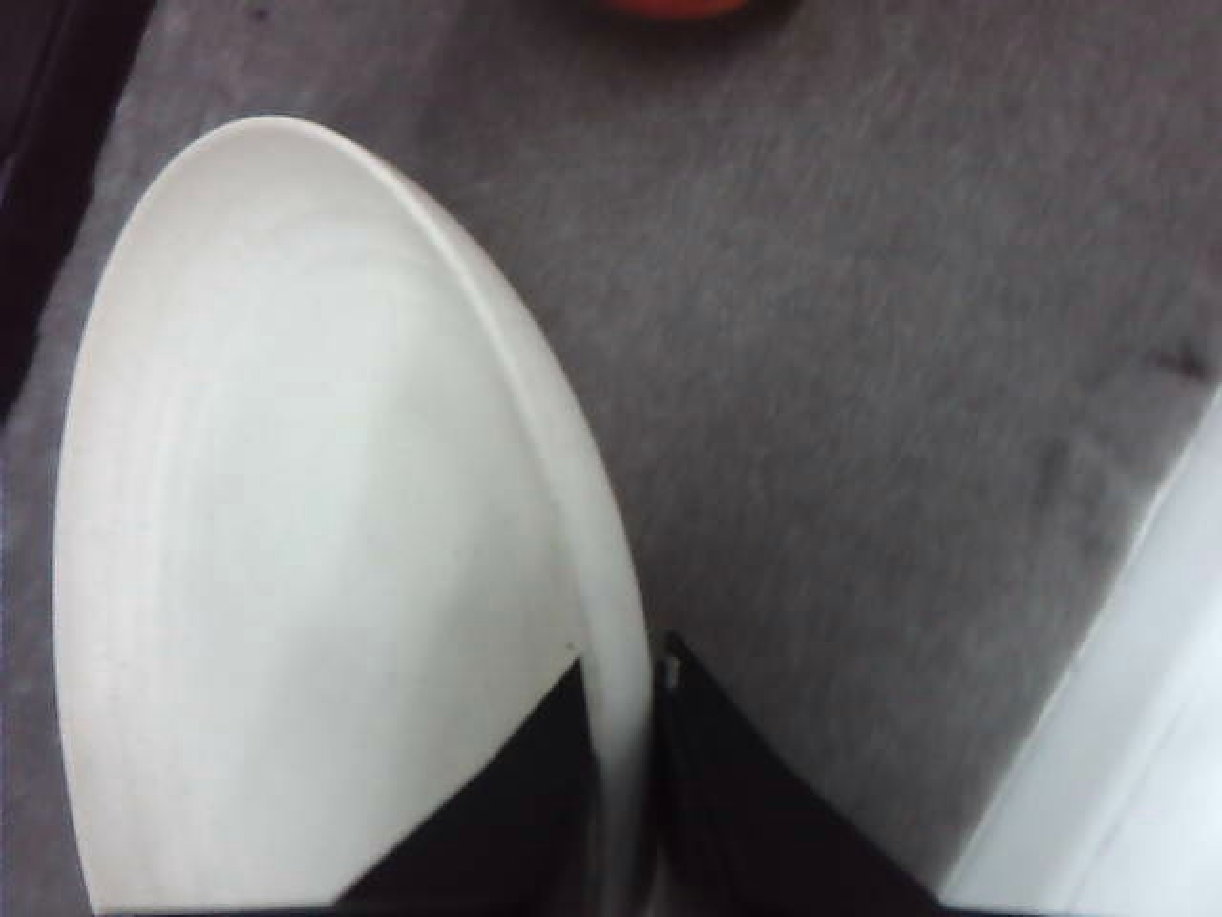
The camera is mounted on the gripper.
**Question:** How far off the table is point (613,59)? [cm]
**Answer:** It's 0.0 cm up.

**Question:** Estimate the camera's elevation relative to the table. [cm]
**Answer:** The camera is at 17.9 cm.

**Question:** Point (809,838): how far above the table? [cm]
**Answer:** It's 10.8 cm up.

